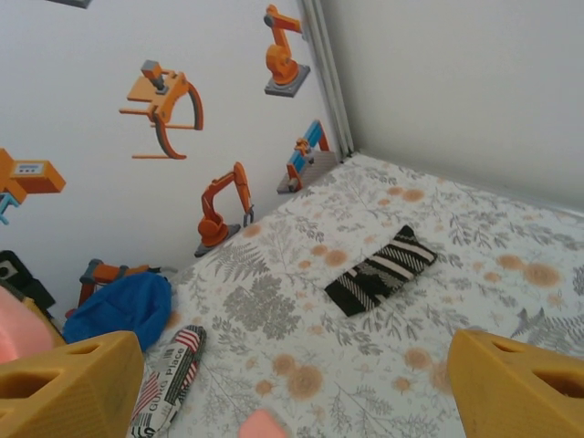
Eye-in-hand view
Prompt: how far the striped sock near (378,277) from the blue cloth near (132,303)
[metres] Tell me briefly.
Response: 0.448 meters

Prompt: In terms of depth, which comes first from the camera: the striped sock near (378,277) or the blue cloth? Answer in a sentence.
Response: The striped sock is closest.

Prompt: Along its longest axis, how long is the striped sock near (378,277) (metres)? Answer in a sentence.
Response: It measures roughly 0.160 meters.

